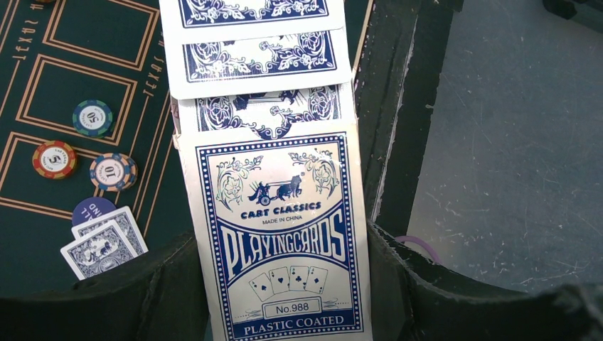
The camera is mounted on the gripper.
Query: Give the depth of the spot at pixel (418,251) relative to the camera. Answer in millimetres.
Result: 390 millimetres
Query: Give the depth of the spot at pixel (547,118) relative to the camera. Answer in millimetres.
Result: 432 millimetres
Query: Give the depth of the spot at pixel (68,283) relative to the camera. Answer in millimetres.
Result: 330 millimetres
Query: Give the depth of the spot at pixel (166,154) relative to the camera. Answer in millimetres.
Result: 354 millimetres
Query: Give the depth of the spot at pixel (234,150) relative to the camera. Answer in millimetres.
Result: 107 millimetres
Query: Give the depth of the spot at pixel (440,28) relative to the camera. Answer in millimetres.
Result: 415 millimetres
